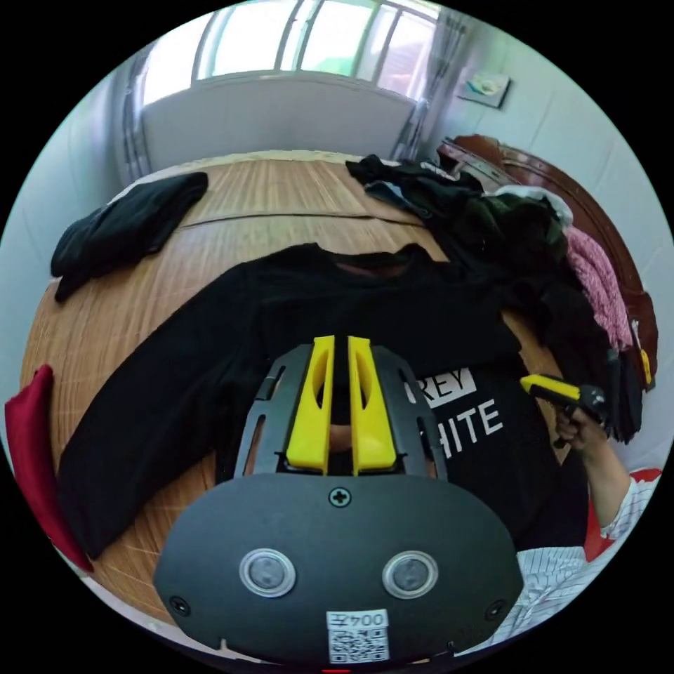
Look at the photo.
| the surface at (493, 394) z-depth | 31 centimeters |
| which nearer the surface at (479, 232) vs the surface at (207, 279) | the surface at (207, 279) |
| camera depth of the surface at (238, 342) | 28 centimeters |
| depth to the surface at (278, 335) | 29 centimeters |
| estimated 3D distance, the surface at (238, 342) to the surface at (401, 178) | 91 centimeters |
